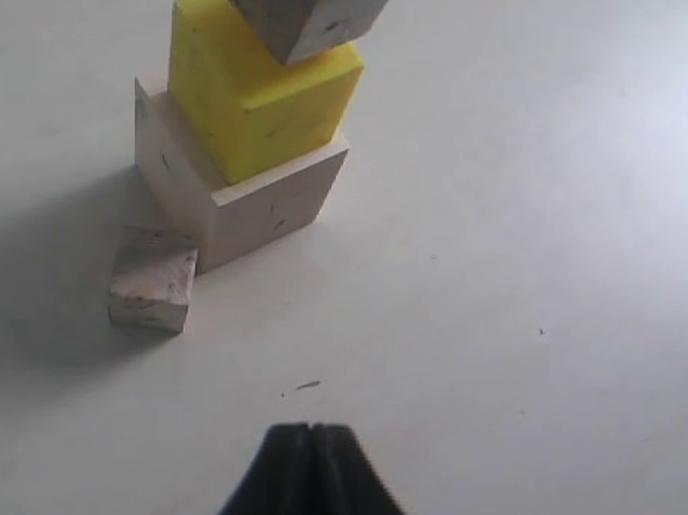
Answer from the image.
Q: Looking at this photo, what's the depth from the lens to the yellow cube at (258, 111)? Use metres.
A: 0.297 metres
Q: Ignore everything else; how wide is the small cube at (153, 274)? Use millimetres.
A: 38 millimetres
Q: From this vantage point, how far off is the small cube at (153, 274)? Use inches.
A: 14.1 inches
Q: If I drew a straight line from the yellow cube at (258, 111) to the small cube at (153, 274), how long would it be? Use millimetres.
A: 106 millimetres
